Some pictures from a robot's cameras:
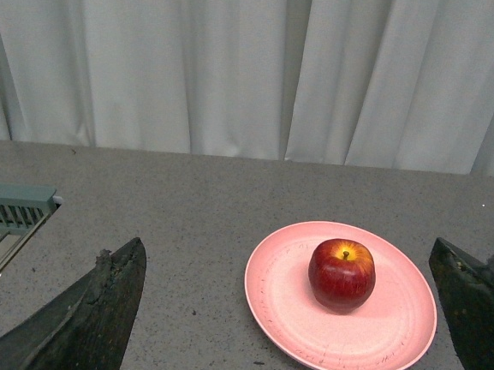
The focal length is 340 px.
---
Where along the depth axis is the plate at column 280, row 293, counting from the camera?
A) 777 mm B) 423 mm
B
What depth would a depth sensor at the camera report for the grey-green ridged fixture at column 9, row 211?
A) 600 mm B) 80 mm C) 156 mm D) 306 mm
A
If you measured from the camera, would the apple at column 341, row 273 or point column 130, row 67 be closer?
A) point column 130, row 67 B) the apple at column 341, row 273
B
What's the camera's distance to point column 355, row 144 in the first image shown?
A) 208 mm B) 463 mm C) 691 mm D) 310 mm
C
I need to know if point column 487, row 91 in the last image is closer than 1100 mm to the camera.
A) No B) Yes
B
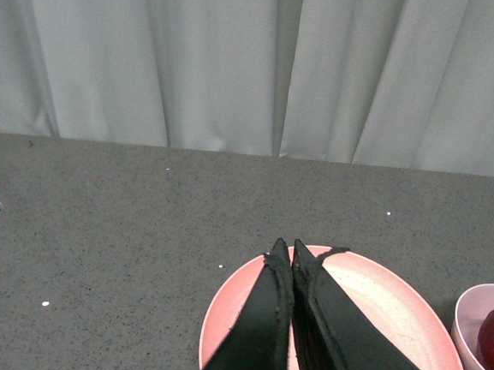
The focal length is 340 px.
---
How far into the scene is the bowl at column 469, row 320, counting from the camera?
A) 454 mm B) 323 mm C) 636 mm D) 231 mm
B
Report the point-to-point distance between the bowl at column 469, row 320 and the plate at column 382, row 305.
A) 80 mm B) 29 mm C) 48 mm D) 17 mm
A
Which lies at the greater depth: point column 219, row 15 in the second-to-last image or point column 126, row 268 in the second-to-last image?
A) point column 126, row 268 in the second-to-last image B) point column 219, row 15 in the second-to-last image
B
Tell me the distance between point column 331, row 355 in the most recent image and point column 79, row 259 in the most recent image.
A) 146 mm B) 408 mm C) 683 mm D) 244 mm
B
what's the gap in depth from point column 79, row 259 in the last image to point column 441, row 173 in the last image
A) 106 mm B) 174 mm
B
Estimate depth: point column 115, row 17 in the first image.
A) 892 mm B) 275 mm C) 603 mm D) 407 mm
C
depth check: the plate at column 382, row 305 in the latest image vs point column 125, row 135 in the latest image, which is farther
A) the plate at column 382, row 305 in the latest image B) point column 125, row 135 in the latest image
B
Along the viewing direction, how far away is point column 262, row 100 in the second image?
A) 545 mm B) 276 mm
A
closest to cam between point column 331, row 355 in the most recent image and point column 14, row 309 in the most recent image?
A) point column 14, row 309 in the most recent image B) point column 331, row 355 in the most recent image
B
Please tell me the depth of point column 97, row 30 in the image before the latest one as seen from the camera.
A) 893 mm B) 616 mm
B
